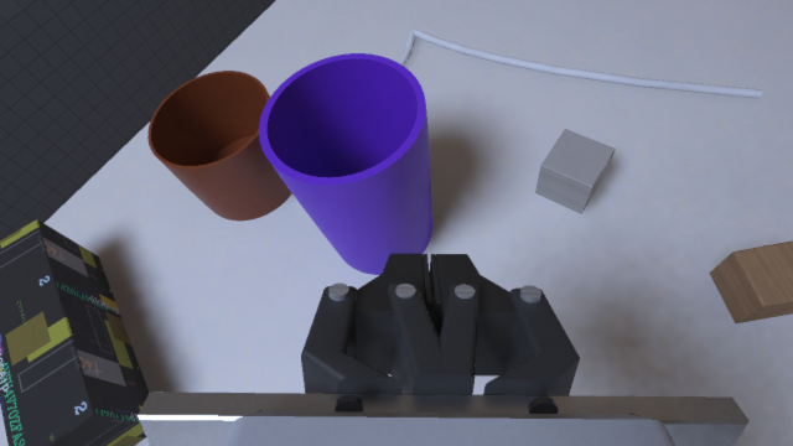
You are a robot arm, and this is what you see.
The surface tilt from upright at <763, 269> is 90°.
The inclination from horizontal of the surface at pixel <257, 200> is 88°.
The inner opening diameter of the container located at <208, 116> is 8.4 cm.
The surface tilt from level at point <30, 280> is 0°.
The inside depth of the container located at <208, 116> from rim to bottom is 6.9 cm.
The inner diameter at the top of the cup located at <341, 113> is 7.9 cm.
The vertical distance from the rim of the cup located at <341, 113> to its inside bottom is 12.3 cm.
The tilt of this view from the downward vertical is 30°.
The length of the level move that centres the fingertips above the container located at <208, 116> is 23.6 cm.
